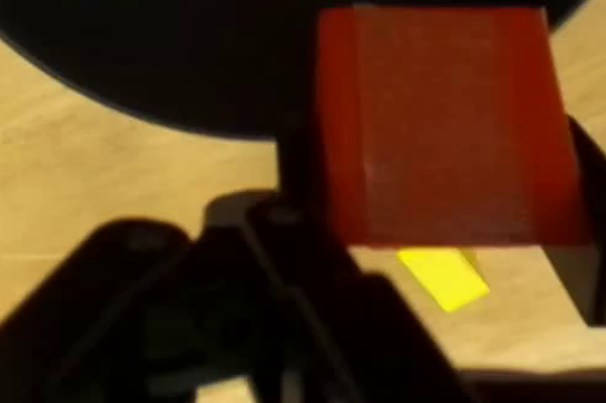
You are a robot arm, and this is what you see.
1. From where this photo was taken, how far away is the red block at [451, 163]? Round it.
14 cm
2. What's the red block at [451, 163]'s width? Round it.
4 cm
